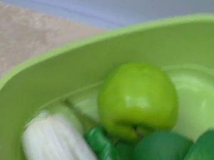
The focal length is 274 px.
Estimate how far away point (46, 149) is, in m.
0.258
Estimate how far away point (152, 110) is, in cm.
23.8
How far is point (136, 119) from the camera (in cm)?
24.2
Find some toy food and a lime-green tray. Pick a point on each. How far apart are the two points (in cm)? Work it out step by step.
Toy food: at (137, 98), depth ~ 23.8 cm
Lime-green tray: at (0, 147), depth ~ 24.2 cm
Offset across the image ~ 12.8 cm
Depth offset = 24.2 - 23.8 = 0.4 cm
Distance = sqrt(offset across the image**2 + depth offset**2) = sqrt(12.8**2 + 0.4**2) = 12.8 cm
